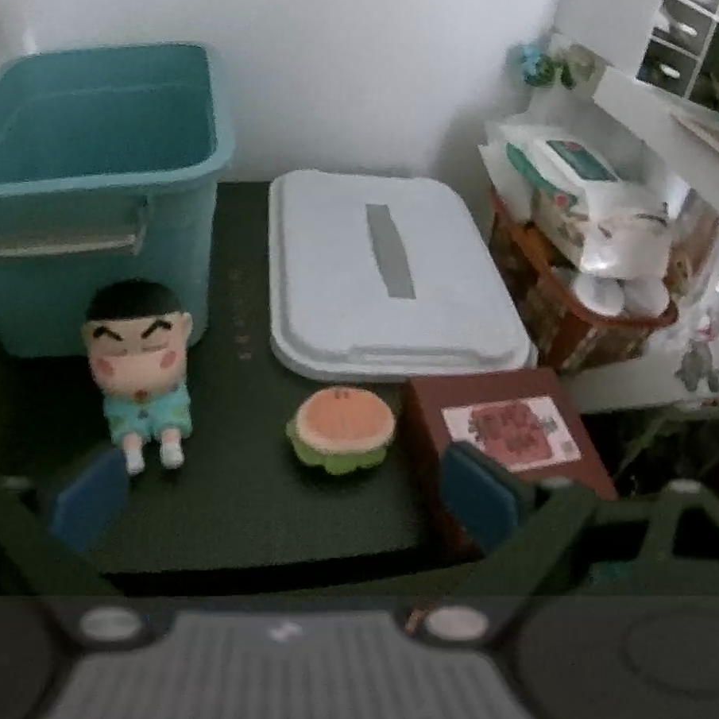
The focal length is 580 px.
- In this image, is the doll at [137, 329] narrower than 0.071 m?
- yes
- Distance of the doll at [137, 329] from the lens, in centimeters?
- 31.9 cm
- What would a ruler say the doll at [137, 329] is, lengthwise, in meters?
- 0.098 m
